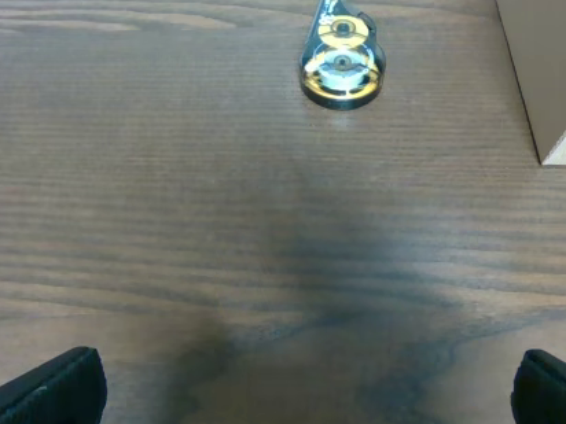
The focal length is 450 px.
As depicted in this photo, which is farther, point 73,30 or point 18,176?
point 73,30

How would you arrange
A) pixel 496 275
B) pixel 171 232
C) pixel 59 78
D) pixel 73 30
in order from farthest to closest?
pixel 73 30 → pixel 59 78 → pixel 171 232 → pixel 496 275

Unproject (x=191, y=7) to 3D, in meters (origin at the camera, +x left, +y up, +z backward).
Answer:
(0.059, 0.132, -0.291)

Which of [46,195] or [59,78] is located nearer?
[46,195]

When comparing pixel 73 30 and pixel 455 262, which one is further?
pixel 73 30

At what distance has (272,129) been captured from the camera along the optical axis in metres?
0.24

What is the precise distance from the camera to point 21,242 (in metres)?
0.21

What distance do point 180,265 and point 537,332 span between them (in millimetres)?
154

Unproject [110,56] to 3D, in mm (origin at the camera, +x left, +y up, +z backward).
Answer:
(103, 93, -272)

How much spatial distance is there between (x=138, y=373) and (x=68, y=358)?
10.0cm

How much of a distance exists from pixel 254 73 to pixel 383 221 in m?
0.12

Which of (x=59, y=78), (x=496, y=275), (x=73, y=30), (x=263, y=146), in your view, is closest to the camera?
(x=496, y=275)

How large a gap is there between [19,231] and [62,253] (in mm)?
26

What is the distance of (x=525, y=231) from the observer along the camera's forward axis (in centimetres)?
19.9

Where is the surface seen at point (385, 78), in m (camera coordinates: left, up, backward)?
(-0.059, 0.076, -0.251)

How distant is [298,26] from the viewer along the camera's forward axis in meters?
0.28

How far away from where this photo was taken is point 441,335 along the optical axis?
178 mm

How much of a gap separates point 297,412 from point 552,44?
7.95 inches

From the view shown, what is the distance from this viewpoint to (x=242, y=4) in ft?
0.95

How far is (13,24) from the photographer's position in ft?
0.96

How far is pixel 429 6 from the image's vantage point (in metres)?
0.28

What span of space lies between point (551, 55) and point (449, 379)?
15.8 cm

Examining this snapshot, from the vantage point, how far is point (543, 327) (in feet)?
0.58
